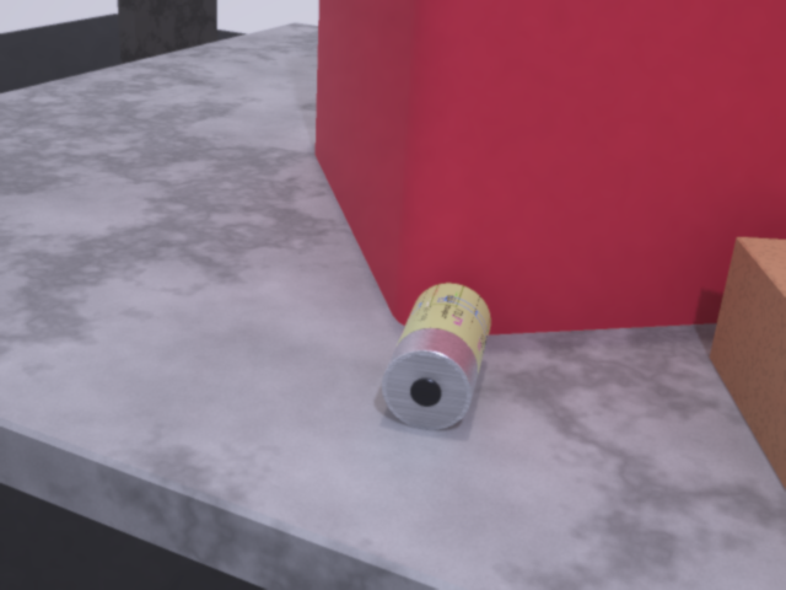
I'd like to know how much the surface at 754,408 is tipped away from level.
90 degrees

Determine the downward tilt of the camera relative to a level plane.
25 degrees

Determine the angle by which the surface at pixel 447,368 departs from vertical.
2 degrees

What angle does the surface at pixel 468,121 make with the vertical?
0 degrees

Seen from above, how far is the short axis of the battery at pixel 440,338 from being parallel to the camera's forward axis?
78 degrees

